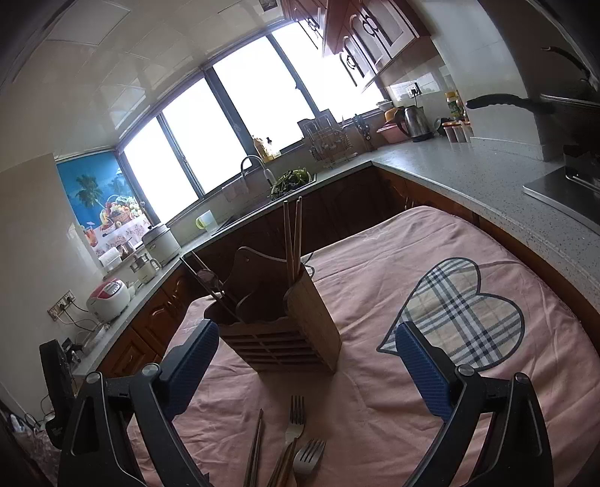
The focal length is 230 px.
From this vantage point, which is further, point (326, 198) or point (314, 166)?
point (314, 166)

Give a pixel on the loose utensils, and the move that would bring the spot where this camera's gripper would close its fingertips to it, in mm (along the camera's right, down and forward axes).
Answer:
[294, 430], offset (-14, 175, 93)

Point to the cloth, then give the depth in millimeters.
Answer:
[375,393], 226 millimeters

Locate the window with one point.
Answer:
(224, 131)

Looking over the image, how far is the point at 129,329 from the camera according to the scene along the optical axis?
2.956 ft

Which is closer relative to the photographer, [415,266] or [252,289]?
[252,289]

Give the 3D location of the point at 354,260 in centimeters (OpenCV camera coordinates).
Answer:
(10.7, 0.8, 49.8)

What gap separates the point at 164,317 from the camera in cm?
116.9

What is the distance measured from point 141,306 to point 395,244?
128.1 cm

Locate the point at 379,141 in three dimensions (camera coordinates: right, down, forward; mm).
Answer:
(551, -852, 1492)

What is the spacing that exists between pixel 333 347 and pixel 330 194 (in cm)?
111.8

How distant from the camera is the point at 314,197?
4.301ft

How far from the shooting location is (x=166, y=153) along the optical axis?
6.156ft

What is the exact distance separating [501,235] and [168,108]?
2.650 meters

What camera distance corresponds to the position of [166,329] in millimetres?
1144

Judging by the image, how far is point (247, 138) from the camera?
5.968 ft

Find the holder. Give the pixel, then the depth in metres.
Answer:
[285,333], 0.257 metres

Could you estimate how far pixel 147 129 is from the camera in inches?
68.60

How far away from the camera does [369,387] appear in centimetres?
23.6

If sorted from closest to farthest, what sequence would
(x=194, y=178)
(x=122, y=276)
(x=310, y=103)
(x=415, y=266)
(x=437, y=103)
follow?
(x=415, y=266)
(x=437, y=103)
(x=122, y=276)
(x=310, y=103)
(x=194, y=178)

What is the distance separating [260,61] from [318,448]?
239.6 centimetres
